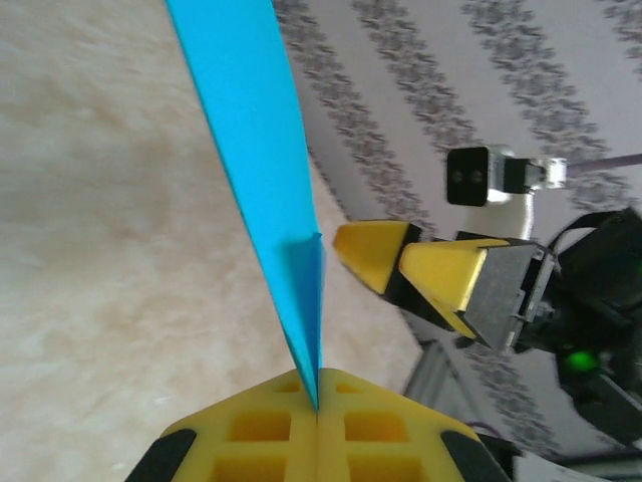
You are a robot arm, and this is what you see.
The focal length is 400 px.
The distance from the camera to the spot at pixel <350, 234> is 27.7 centimeters.
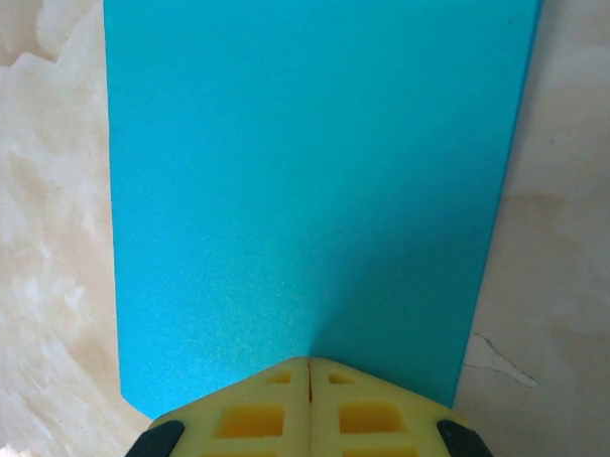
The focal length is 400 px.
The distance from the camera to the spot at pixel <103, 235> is 12.4 centimeters.
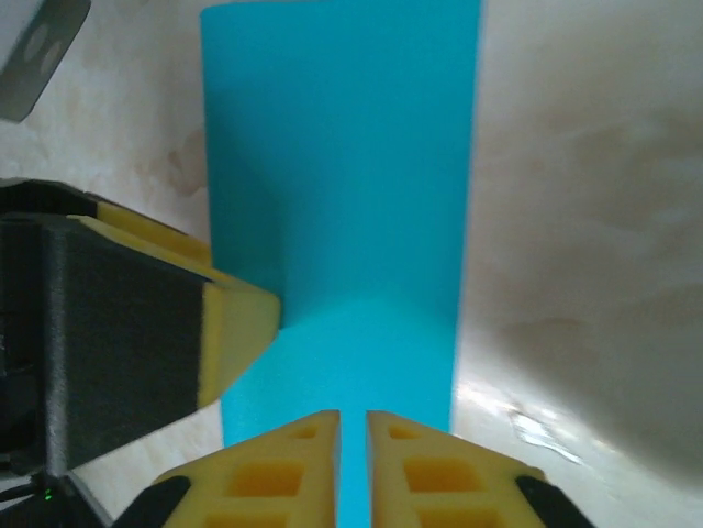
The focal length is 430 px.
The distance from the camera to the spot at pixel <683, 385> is 8.3 centimeters.
